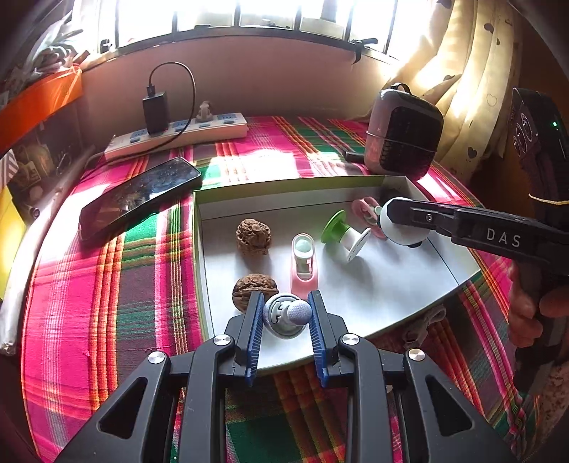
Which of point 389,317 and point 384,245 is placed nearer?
point 389,317

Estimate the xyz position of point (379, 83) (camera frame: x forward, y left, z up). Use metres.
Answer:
(0.459, -0.271, 0.448)

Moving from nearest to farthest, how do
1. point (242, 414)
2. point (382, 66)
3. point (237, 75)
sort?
1. point (242, 414)
2. point (237, 75)
3. point (382, 66)

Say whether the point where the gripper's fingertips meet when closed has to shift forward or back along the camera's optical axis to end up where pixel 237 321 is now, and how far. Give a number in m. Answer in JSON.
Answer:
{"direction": "back", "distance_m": 0.038}

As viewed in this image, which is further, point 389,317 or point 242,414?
point 389,317

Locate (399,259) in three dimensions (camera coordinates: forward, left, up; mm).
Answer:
(192, -112, -17)

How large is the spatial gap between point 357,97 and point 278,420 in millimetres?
664

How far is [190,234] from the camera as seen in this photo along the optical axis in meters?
0.187

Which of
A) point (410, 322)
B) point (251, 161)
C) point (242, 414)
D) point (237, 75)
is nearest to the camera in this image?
point (242, 414)

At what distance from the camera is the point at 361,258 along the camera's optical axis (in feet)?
0.613

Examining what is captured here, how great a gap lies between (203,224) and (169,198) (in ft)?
0.207

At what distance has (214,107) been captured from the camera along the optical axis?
1.349ft

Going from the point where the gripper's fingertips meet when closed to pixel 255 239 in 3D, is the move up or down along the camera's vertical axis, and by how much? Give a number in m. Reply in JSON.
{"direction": "up", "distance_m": 0.037}

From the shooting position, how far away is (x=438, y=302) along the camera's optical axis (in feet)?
0.439

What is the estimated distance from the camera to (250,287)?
0.433ft

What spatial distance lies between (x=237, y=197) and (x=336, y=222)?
8.9cm

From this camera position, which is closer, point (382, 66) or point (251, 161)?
point (251, 161)

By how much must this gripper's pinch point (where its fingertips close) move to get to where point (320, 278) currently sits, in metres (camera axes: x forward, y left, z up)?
(0.039, -0.029, 0.006)

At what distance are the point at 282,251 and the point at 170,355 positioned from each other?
4.73 inches

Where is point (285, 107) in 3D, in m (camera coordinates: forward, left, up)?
(0.463, -0.002, 0.326)

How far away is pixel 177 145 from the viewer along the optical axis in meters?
0.300

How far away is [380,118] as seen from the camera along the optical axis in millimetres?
233

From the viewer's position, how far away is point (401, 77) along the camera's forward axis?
387mm

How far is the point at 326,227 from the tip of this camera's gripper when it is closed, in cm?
7.0

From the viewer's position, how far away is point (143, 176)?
22.6 centimetres

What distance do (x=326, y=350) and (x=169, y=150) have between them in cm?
35.3

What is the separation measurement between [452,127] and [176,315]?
87.9cm
